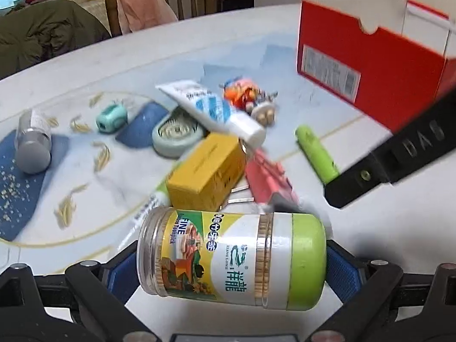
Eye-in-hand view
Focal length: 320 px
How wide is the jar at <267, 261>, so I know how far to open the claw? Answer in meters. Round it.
0.04 meters

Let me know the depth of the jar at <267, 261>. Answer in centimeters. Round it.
12 centimeters from the camera.

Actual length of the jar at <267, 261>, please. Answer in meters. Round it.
Somewhere around 0.08 meters.

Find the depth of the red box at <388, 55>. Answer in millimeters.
Somewhere near 294 millimeters.

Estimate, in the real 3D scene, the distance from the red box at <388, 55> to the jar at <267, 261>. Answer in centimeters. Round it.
Just about 28 centimeters.

